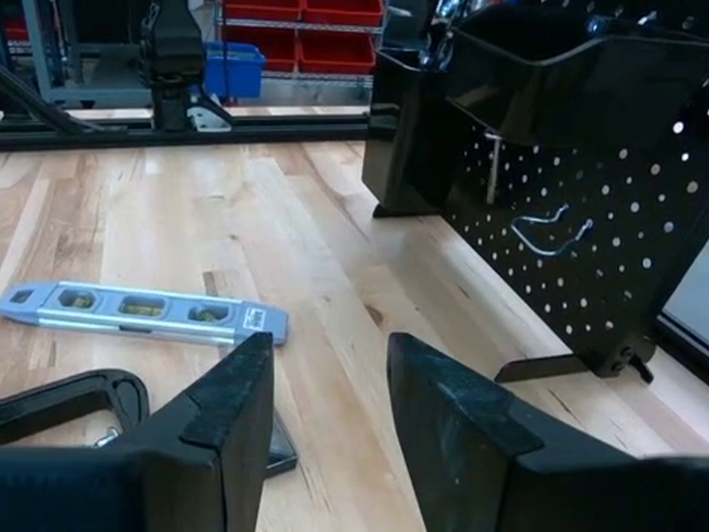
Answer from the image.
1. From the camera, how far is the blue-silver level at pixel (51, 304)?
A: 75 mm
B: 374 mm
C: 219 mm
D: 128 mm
B
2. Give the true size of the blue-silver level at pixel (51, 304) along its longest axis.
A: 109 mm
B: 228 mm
B
